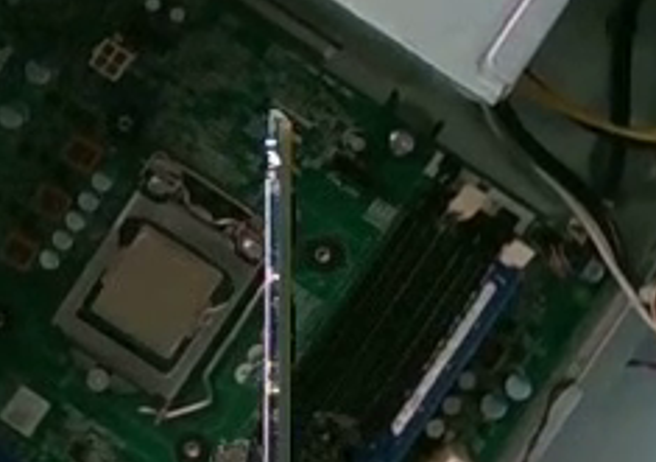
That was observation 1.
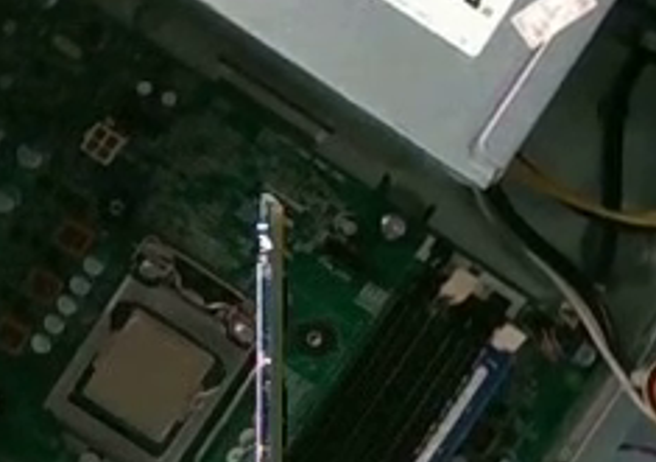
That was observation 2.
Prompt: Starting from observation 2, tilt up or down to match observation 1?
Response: Down.

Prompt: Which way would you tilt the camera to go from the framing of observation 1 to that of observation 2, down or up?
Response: Up.

